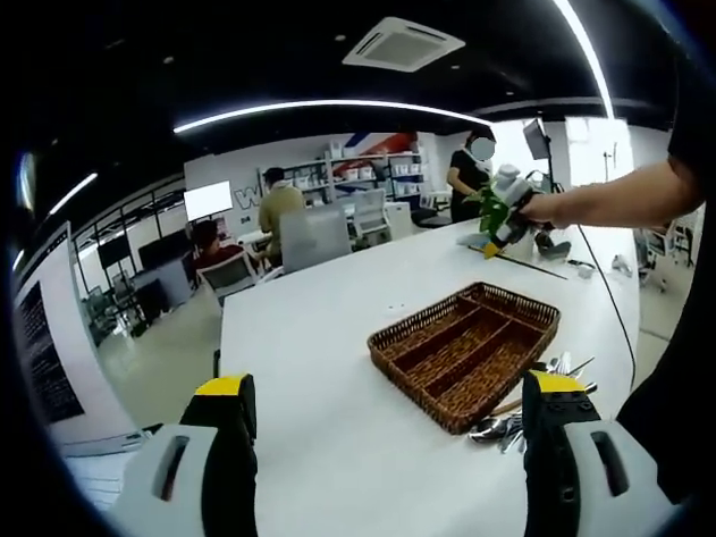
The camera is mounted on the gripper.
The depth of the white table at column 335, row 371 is 44.0 centimetres.
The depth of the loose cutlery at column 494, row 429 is 23.2 centimetres.
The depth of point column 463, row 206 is 170.4 centimetres.
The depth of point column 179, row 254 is 346.1 centimetres.
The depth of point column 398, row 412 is 32.2 centimetres.
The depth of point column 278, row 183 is 242.0 centimetres.
